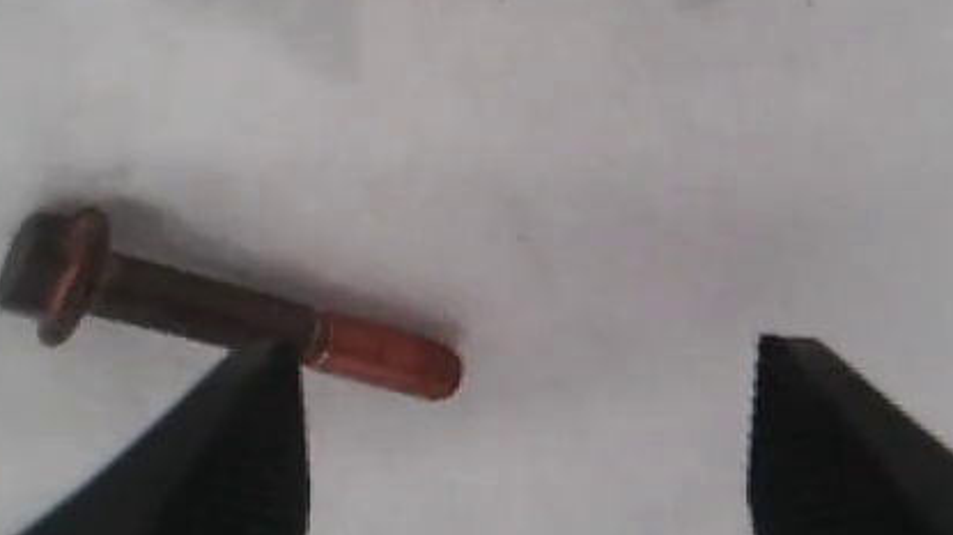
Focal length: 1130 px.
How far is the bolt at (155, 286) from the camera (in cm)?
17.4
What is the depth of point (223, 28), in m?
0.16
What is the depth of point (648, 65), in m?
0.18
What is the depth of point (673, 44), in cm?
18.1
